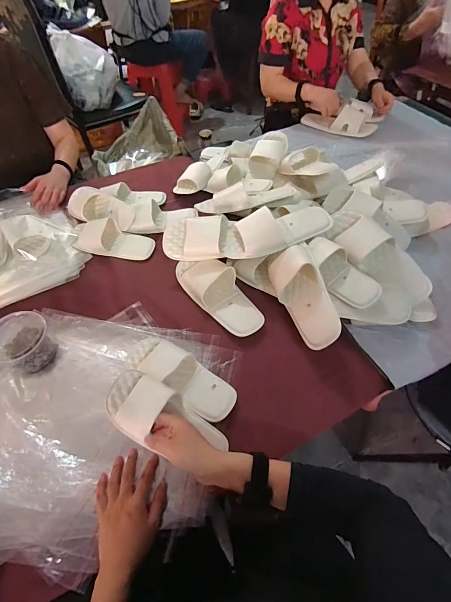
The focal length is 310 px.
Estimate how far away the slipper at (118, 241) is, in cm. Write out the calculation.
Edges: (76, 232), (155, 244)
True span across the view ≈ 21.7 cm
Span in pixels = sqrt((155 - 76)^2 + (244 - 232)^2) = 80 px
Distance = focal length * true span / span in pixels = 310 * 21.7 / 80 = 84.1 cm
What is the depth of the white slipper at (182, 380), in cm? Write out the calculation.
Edges: (136, 344), (231, 411)
True span across the view ≈ 22.4 cm
Span in pixels = sqrt((231 - 136)^2 + (411 - 344)^2) = 116 px
Distance = focal length * true span / span in pixels = 310 * 22.4 / 116 = 59.9 cm
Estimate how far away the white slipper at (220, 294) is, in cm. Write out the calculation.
Edges: (181, 261), (253, 334)
True span across the view ≈ 23.9 cm
Span in pixels = sqrt((253 - 181)^2 + (334 - 261)^2) = 103 px
Distance = focal length * true span / span in pixels = 310 * 23.9 / 103 = 71.9 cm
